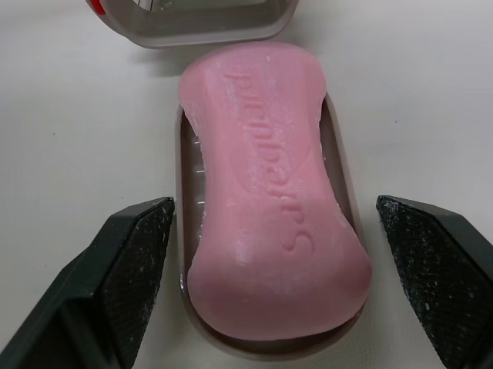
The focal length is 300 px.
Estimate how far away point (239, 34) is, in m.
0.11
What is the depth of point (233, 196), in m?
0.08
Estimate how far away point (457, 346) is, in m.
0.06
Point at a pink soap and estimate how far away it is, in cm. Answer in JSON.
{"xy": [273, 207], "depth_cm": 7.8}
